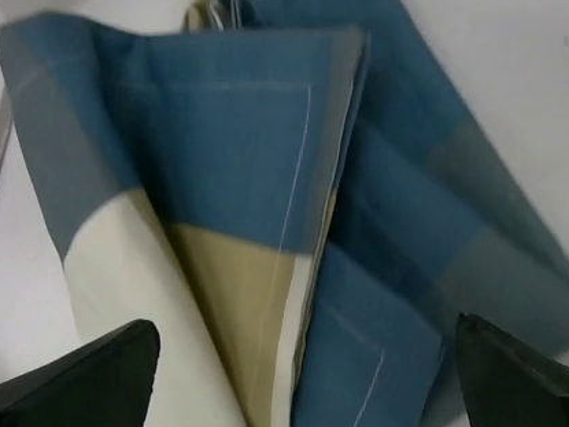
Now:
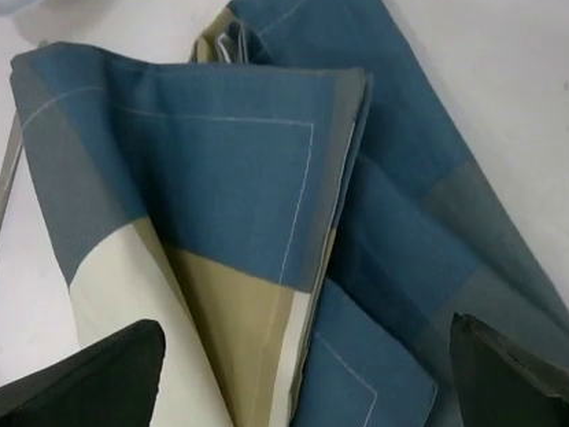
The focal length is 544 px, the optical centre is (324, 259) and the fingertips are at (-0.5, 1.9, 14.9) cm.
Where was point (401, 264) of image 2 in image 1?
[402, 227]
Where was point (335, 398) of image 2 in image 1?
[340, 362]
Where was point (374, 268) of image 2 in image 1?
[377, 230]
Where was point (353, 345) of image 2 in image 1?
[356, 308]
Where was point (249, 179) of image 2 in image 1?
[245, 145]
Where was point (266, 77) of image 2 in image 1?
[261, 41]
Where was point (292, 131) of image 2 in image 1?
[289, 93]
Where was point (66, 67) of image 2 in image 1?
[54, 37]
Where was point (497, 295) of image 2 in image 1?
[501, 254]
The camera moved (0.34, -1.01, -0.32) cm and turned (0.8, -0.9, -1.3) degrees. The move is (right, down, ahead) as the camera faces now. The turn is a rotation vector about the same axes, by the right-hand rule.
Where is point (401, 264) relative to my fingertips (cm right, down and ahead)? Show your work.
Same point in image 1: (402, 227)
Lens distortion: small
With the camera's turn undone = (402, 227) rotated by (-0.8, 0.9, 1.3) degrees = (411, 236)
Disparity in y = 236 - 264 = -28 px
Pixels from centre = 236 - 259 = -23 px
Depth = (focal length · move down - pixels from centre · move ahead) / disparity = (544 · (-1.01) - (-23) · (-0.32)) / (-28) = (-549.44 - 7.36) / (-28) = -556.8 / (-28) = 19.9 cm
Right of the camera = (x - centre x) · depth / focal length = (401 - 324) · 19.9 / 544 = 2.8 cm
Down from the camera = (y - centre y) · depth / focal length = (264 - 259) · 19.9 / 544 = 0.2 cm
Offset = (right, down, depth) - fingertips = (2.8, 0.2, 19.9) - (-0.5, 1.9, 14.9) = (3.3, -1.7, 5.0) cm
Is that point where the fingertips would close? no
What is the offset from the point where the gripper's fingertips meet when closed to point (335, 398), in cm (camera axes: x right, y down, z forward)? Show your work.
Same point in image 1: (340, 362)
Lens distortion: small
With the camera's turn undone = (340, 362) rotated by (-0.8, 0.9, 1.3) degrees = (346, 370)
Disparity in y = 370 - 398 = -28 px
Pixels from centre = 370 - 259 = 111 px
Depth = (focal length · move down - pixels from centre · move ahead) / disparity = (544 · (-1.01) - 111 · (-0.32)) / (-28) = (-549.44 - (-35.52)) / (-28) = -513.92 / (-28) = 18.4 cm
Right of the camera = (x - centre x) · depth / focal length = (335 - 324) · 18.4 / 544 = 0.4 cm
Down from the camera = (y - centre y) · depth / focal length = (398 - 259) · 18.4 / 544 = 4.7 cm
Offset = (right, down, depth) - fingertips = (0.4, 4.7, 18.4) - (-0.5, 1.9, 14.9) = (0.9, 2.8, 3.5) cm
Is that point where the fingertips would close? no
